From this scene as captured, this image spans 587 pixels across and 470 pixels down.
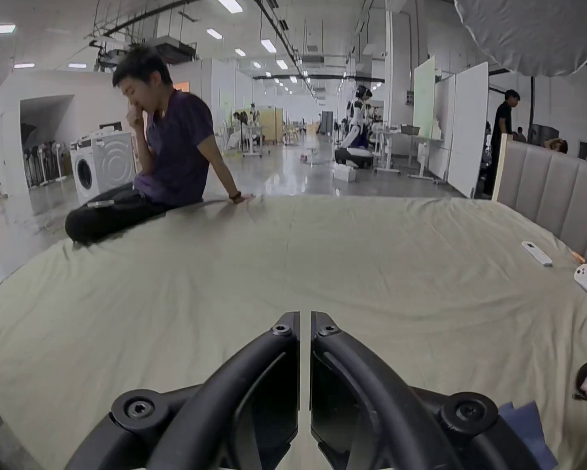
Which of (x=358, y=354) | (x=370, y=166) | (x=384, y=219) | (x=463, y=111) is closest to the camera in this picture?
(x=358, y=354)

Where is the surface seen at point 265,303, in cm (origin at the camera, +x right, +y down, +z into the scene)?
(-4.8, 11.9, 39.3)

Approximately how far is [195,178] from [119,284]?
0.60 metres

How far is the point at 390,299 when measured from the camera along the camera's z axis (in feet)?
1.29

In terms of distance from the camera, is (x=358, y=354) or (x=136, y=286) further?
(x=136, y=286)

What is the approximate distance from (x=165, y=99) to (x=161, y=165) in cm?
25.9

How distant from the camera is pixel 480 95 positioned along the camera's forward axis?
180.8 cm

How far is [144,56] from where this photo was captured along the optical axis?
0.55 metres

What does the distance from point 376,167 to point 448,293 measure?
11.398 feet

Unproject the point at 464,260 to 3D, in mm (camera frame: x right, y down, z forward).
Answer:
(421, 74, 474)

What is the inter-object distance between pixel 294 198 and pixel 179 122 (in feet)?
1.71

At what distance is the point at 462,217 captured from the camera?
69.0 centimetres

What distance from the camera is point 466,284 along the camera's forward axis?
40.5cm

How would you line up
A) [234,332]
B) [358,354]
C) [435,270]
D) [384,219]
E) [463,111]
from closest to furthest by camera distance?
[358,354]
[234,332]
[435,270]
[384,219]
[463,111]

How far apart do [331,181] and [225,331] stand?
260.1cm

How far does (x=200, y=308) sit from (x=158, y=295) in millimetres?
101

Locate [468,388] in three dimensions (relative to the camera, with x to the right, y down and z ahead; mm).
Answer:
(238, 224, 219)

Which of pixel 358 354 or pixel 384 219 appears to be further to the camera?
pixel 384 219

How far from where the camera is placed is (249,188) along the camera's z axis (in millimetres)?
2488

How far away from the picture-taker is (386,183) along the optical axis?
272.7 cm

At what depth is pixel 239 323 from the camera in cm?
35.5

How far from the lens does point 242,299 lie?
1.319ft

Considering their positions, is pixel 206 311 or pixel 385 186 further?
pixel 385 186
